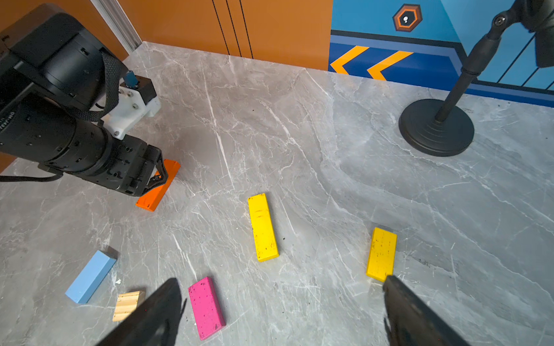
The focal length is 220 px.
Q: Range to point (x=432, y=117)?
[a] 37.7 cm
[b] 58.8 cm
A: a
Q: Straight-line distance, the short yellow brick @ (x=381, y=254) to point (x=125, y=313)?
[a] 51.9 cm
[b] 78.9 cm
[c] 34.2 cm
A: c
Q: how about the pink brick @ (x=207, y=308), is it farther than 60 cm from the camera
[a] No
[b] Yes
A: a
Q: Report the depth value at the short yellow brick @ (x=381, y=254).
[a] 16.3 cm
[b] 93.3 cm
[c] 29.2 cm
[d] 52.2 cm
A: c
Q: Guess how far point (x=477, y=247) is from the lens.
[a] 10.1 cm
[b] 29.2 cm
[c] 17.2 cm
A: b
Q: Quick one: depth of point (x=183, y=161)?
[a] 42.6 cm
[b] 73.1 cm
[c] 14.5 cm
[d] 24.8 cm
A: a
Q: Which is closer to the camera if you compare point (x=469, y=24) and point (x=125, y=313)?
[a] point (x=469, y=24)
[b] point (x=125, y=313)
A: b
